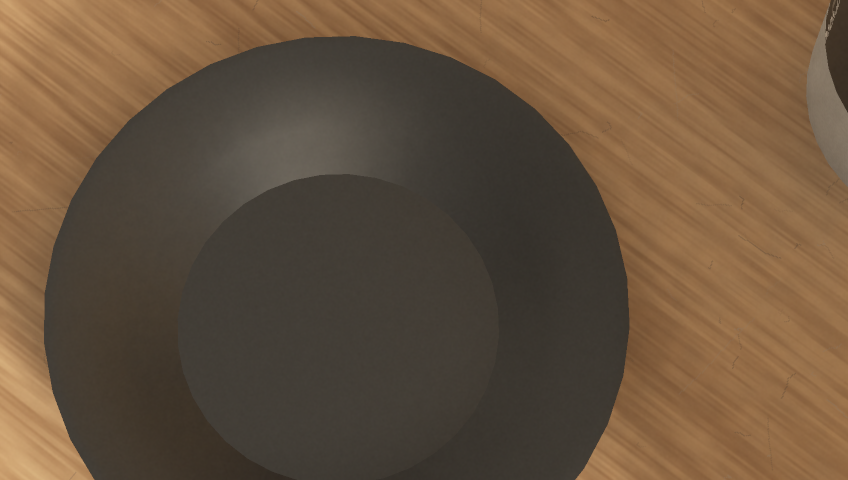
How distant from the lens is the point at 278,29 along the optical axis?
81.0cm

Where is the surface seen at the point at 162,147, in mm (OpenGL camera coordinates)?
(-68, 24, -784)

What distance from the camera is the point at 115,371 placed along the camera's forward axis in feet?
2.524

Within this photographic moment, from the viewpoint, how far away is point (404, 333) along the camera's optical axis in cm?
78.2

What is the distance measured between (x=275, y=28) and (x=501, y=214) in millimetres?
82

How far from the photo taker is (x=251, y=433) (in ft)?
2.539

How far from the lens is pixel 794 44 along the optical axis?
80.9 cm

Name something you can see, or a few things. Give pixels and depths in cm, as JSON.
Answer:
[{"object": "plate", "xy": [336, 279], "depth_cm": 78.6}]

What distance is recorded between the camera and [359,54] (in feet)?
2.585

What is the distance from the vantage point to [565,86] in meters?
0.806

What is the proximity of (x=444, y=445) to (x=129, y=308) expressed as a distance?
8.9cm

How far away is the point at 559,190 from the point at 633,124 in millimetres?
36

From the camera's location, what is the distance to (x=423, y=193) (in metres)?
0.792

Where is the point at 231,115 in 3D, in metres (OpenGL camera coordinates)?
(-0.050, 0.033, -0.788)
